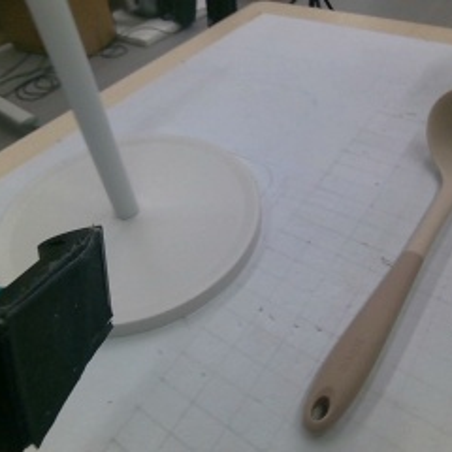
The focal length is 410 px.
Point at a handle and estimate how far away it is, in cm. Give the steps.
Position in the image: (343, 371)
Endpoints: (344, 330), (380, 351)
Apparent size = √((380 − 344)² + (351 − 330)²) = 42 px
Actual size ≈ 2.3 cm
Depth = focal length × actual size ÷ apparent size = 410 × 2.3 ÷ 42 = 22.5 cm
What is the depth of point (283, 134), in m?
0.41
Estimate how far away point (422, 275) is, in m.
0.28
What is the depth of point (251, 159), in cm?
38.3
